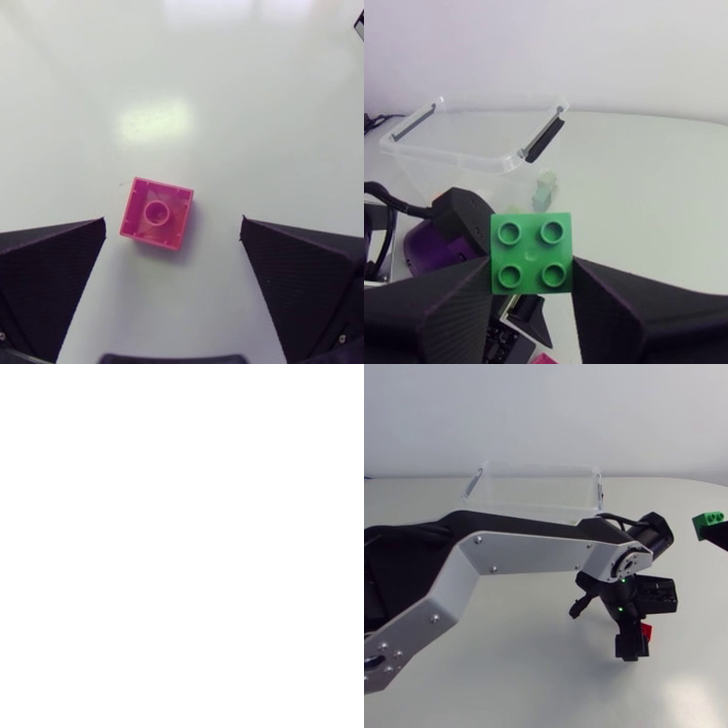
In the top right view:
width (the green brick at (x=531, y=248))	3.3 cm
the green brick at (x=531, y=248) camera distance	10.9 cm
